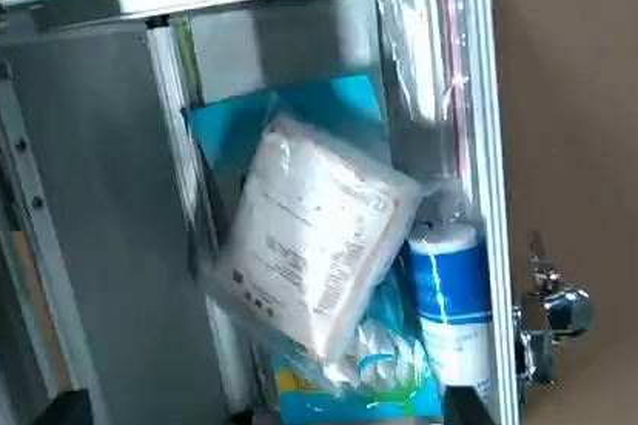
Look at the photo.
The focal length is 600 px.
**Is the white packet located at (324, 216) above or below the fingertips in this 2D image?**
In the 2D image, the white packet located at (324, 216) is above the fingertips.

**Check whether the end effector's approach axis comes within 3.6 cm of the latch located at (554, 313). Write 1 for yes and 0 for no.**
0

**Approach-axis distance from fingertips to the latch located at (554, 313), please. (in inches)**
The latch located at (554, 313): 1.4 in.

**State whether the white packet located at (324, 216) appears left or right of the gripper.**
Easy: right.

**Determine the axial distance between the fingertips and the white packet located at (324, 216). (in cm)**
The white packet located at (324, 216) is 11.2 cm ahead.

